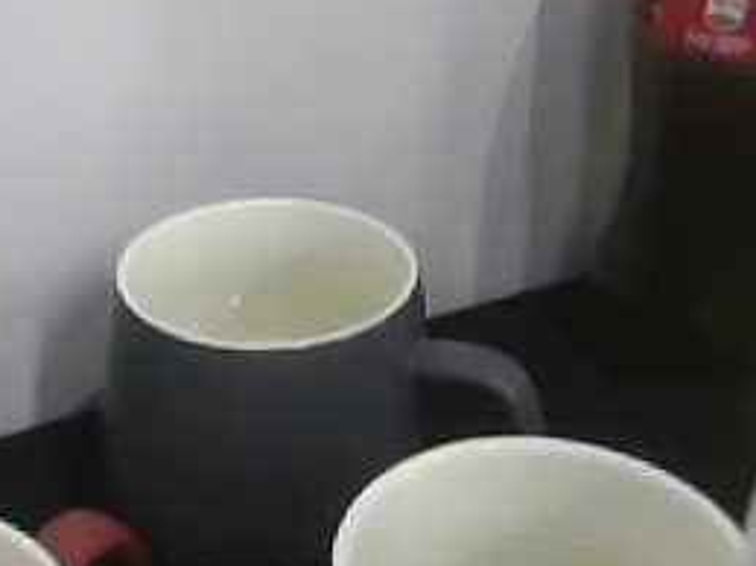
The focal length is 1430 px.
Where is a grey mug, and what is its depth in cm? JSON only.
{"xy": [275, 351], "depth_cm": 33.4}
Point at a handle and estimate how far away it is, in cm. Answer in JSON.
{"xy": [86, 538], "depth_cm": 30.1}
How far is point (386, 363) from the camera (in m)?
0.347
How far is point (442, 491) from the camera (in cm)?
29.7
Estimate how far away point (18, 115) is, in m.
0.382
